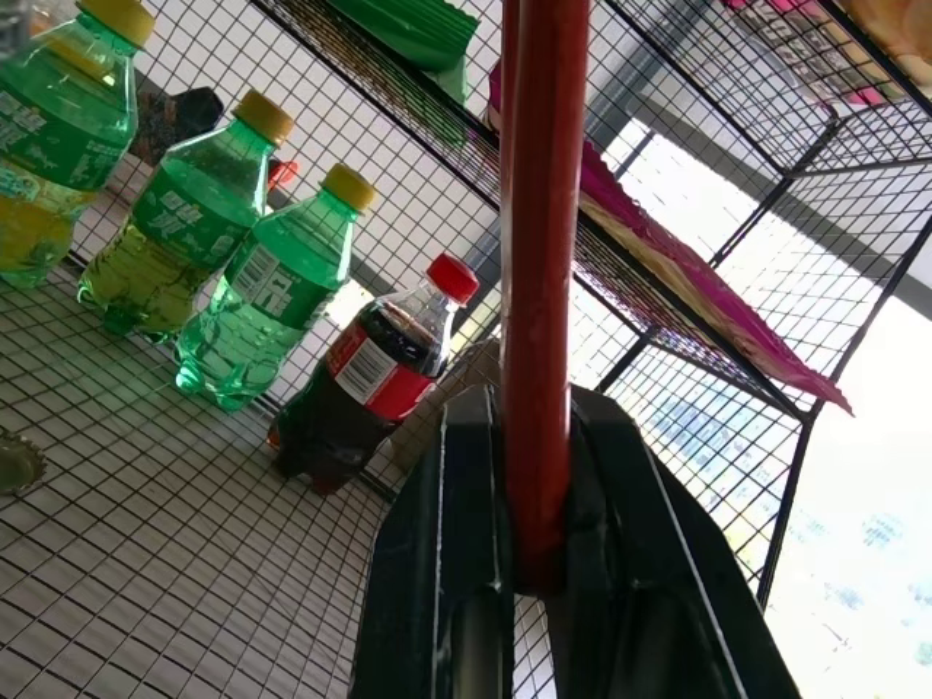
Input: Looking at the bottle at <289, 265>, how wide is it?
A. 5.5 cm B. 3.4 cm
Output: A. 5.5 cm
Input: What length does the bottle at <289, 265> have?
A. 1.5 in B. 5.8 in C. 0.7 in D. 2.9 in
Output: B. 5.8 in
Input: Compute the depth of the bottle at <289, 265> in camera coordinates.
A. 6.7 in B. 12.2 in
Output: B. 12.2 in
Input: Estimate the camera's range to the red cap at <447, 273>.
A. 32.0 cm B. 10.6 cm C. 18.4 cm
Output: A. 32.0 cm
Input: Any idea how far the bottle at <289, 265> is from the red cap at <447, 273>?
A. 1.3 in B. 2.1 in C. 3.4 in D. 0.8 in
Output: C. 3.4 in
